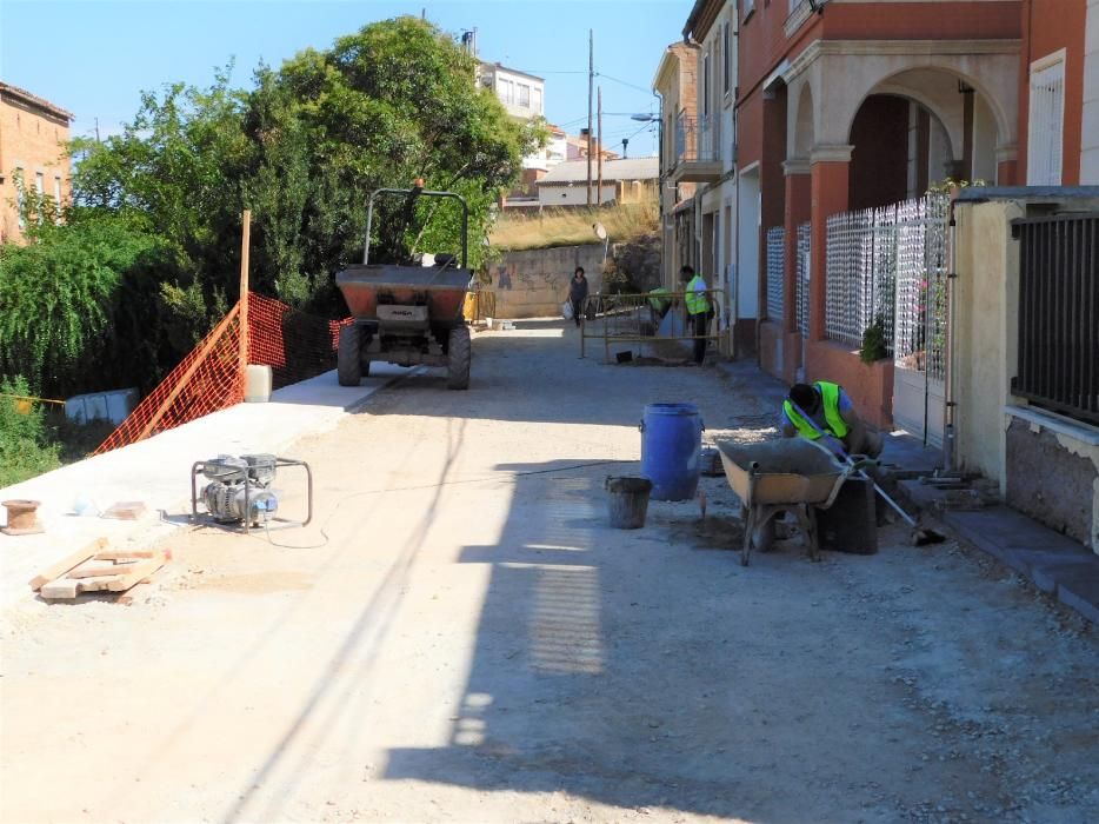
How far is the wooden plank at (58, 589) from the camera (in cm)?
709.4
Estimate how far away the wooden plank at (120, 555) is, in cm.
785.9
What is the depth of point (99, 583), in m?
7.152
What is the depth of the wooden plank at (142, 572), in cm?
737.5
